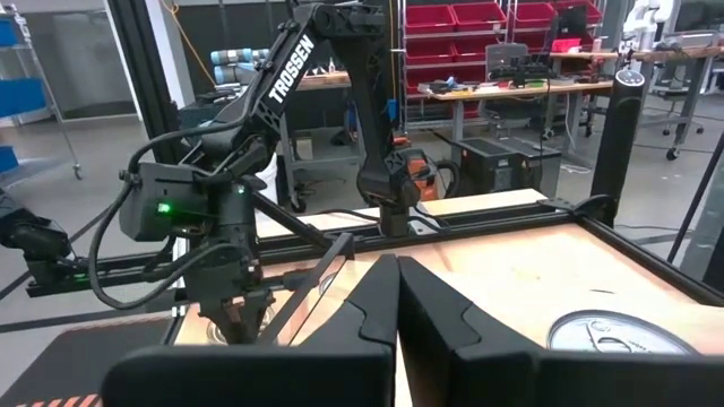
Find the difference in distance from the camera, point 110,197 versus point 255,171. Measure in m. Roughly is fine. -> 2.9 m
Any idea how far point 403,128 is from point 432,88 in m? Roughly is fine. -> 1.1 m
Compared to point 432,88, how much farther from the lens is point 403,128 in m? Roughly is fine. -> 1.1 m
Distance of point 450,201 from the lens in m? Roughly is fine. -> 0.9 m
